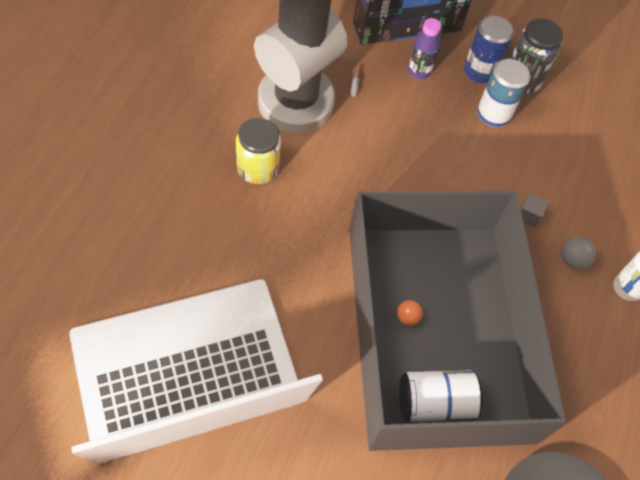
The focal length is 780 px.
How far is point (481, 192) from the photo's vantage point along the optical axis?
1259mm

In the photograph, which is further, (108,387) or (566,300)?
(566,300)

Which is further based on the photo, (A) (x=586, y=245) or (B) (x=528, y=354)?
(A) (x=586, y=245)

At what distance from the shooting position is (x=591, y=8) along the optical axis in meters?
1.656

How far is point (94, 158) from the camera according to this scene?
137.3 cm

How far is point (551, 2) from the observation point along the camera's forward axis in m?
1.655

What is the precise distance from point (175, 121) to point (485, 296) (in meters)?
0.634

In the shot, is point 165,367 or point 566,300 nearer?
point 165,367

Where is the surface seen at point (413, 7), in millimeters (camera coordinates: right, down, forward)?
(179, -445, 1496)

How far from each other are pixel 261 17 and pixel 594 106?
67.9cm

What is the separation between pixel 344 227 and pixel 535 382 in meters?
0.404

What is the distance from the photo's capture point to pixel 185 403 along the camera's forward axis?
1.161 meters

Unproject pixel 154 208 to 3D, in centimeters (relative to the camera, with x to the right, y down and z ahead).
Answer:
(-28.2, -5.4, 133.3)

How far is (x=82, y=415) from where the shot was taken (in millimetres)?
1153

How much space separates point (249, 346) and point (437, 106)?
1.984 feet

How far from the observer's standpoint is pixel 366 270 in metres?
1.173

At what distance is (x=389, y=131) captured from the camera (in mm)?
1454
